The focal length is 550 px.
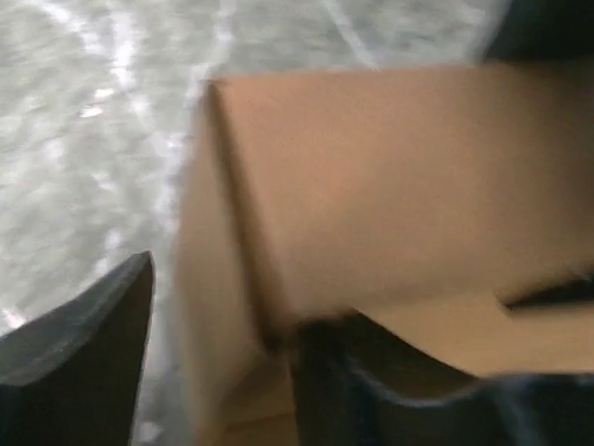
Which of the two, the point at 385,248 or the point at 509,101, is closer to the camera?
the point at 385,248

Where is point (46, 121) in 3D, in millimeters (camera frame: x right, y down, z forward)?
(-96, -39, 201)

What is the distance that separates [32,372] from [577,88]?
118 mm

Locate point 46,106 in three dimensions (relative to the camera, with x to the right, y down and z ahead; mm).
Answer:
(-98, -46, 204)

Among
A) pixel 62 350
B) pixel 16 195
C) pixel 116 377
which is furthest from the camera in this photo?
pixel 16 195

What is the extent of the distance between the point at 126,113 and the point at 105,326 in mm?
132

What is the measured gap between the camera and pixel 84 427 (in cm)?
8.7

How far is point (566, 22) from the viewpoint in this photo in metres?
0.119

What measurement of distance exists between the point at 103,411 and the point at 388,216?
63 mm

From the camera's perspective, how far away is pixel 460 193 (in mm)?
97

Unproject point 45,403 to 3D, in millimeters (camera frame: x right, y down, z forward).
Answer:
(-33, 24, 70)

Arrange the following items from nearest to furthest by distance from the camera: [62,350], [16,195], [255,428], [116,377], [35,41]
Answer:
[62,350], [116,377], [255,428], [16,195], [35,41]

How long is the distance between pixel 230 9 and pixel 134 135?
83 mm

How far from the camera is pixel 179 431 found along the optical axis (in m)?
0.166

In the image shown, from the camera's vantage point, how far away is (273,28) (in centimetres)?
24.8

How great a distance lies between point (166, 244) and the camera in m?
0.191

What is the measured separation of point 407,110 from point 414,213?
2.3 centimetres

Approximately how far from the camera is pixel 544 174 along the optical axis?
105 mm

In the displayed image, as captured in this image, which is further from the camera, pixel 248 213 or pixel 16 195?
pixel 16 195

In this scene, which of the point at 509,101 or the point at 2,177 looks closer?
the point at 509,101

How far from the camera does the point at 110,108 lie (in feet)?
0.689

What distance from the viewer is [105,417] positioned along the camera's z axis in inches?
3.94

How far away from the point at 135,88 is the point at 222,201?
0.455 feet
